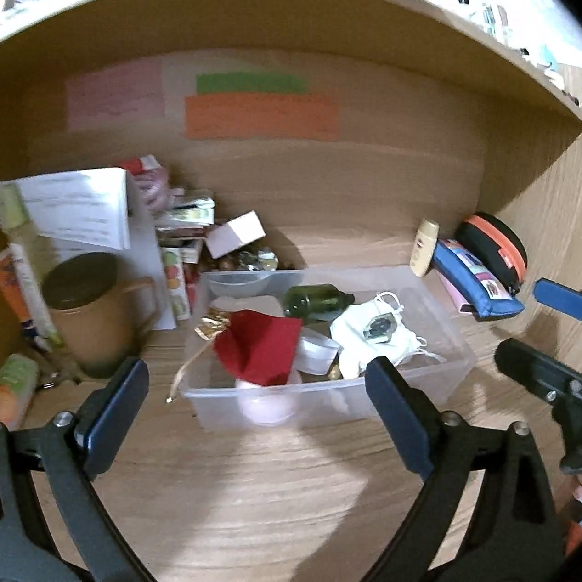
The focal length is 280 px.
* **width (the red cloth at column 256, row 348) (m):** 0.065
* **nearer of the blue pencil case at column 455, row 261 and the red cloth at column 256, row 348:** red cloth
